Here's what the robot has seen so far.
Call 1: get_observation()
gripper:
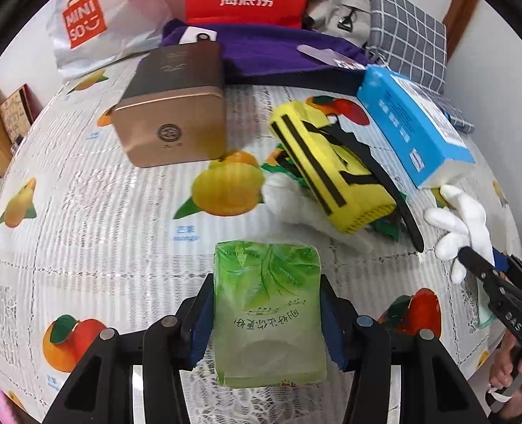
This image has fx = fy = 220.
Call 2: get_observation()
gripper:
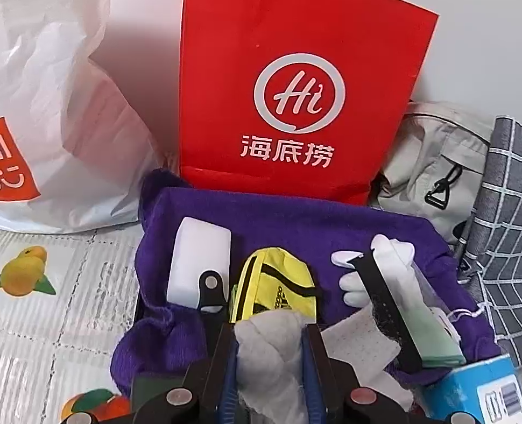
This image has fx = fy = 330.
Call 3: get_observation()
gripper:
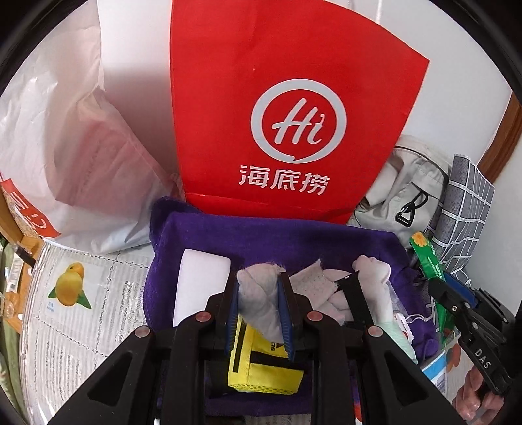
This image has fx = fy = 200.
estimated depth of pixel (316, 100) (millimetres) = 137
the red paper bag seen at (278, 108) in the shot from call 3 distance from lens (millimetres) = 144
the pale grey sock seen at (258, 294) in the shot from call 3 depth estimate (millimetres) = 109
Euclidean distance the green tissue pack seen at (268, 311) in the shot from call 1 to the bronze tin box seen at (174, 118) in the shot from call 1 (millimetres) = 130
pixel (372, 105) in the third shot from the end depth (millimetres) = 228
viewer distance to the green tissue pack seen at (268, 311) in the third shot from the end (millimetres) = 93
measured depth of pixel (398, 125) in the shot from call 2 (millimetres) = 323
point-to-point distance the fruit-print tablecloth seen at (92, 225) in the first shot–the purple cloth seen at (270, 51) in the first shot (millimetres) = 355
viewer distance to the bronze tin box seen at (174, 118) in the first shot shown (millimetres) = 130
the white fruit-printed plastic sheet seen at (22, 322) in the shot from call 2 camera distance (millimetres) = 245
